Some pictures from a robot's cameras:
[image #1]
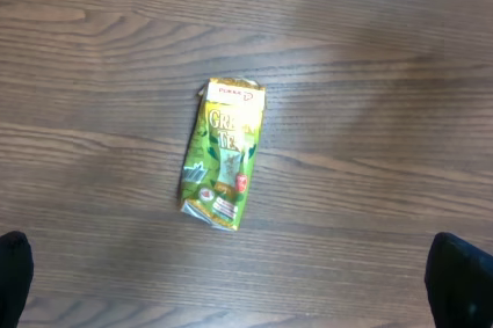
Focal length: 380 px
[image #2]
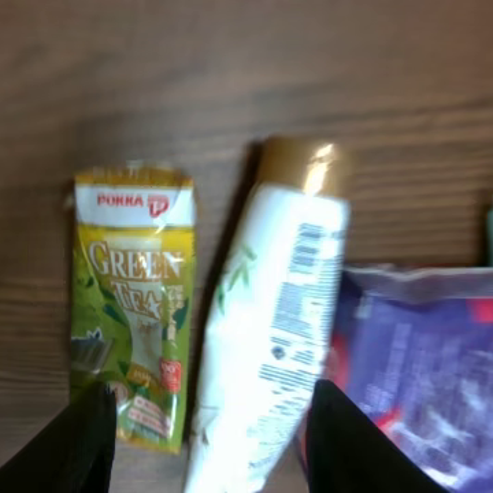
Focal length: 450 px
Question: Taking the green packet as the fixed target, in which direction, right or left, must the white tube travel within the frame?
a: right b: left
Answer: b

